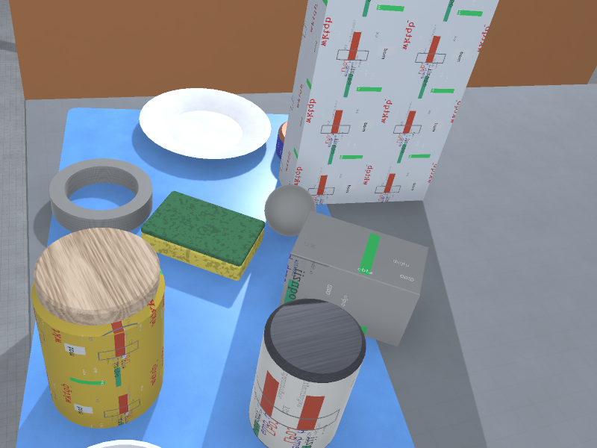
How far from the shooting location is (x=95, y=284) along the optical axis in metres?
0.386

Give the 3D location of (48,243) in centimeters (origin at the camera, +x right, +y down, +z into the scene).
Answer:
(-25.1, 1.9, 59.4)

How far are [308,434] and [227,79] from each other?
74.3 cm

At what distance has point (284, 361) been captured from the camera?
0.399 meters

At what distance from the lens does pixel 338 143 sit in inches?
25.77

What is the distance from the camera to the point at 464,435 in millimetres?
504

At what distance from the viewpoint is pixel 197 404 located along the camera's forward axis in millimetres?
486

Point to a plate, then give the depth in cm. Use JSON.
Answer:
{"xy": [204, 123], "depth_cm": 79.6}

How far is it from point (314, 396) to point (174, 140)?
0.449 m

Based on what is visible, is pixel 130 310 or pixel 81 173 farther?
pixel 81 173

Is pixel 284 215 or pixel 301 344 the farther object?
pixel 284 215

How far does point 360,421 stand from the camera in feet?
1.635

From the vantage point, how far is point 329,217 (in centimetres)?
57.6

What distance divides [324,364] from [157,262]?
135 millimetres

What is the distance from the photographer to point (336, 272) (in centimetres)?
52.8

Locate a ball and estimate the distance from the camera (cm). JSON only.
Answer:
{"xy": [288, 209], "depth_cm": 62.0}

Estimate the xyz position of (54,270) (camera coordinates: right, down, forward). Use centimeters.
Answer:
(-16.0, 3.1, 38.9)

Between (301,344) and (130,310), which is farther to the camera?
(301,344)

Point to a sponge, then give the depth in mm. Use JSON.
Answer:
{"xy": [204, 234], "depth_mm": 599}

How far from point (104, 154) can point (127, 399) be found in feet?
1.209
